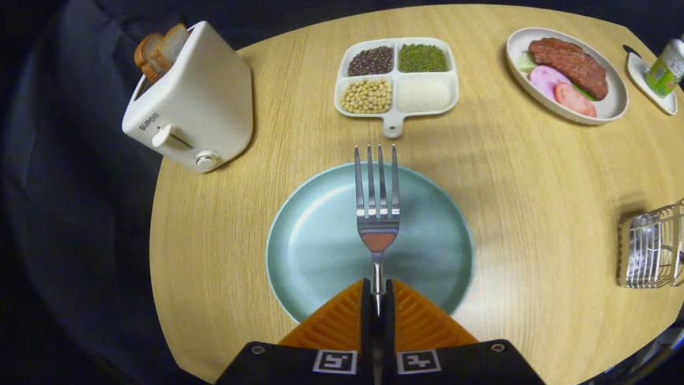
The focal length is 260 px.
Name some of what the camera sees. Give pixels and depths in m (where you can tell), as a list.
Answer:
- white toaster (194, 103): 0.247 m
- round pale wooden worktop (523, 198): 0.230 m
- small green-labelled bottle (670, 66)

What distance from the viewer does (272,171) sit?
1.121ft

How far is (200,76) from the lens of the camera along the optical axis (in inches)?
9.71

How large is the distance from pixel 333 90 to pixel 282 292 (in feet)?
1.035

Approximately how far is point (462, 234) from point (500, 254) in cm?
5.6

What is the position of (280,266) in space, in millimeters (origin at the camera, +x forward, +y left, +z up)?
(268, 69, -92)

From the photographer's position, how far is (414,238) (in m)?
0.249

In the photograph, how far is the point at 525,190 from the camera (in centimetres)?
23.1

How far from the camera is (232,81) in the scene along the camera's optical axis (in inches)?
13.17

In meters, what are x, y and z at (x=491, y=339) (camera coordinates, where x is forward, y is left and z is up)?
(0.197, -0.148, -0.184)

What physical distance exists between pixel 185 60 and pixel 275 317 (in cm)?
36.4

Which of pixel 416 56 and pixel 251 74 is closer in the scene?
pixel 416 56

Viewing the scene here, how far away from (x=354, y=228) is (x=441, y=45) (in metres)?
0.324

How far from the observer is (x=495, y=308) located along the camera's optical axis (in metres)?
0.207

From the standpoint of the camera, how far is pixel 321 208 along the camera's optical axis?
11.22 inches

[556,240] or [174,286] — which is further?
[174,286]

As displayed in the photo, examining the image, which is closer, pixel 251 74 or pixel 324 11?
pixel 251 74

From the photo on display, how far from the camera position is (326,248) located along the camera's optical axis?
27.3 cm
